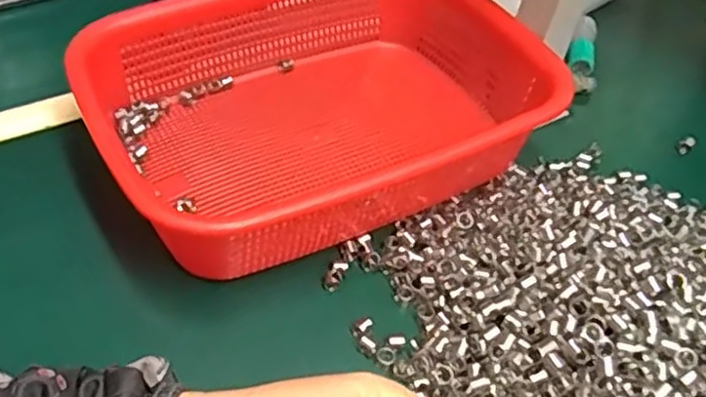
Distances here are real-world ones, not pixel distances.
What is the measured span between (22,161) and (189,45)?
0.14 meters

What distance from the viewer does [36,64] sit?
0.66 meters

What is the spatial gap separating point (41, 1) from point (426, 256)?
427mm

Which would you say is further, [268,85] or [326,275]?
[268,85]

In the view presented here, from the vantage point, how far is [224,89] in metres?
0.52

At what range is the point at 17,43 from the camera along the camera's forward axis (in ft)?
2.06

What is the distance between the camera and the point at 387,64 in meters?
0.56

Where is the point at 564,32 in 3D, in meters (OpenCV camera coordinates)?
(0.146, -0.115, 0.494)

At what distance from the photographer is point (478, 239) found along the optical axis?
423 mm

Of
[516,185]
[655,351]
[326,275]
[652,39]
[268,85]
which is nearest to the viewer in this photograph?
[655,351]

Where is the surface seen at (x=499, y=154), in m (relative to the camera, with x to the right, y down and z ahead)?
(0.096, -0.029, 0.468)

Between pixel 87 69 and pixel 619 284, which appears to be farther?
pixel 87 69

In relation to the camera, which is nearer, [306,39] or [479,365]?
[479,365]

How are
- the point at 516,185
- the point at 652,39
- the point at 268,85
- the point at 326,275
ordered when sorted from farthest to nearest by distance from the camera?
the point at 652,39, the point at 268,85, the point at 516,185, the point at 326,275

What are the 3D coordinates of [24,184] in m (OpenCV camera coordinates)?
(-0.211, -0.009, 0.437)

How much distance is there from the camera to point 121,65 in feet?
1.53

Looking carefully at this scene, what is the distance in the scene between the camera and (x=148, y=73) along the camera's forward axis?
1.587 feet

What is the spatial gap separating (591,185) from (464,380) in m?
0.19

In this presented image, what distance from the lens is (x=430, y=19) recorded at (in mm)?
547

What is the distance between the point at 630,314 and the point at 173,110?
32.4 cm

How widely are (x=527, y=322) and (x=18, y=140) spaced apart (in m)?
0.35

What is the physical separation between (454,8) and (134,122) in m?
0.25

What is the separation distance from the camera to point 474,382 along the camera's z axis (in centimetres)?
36.0
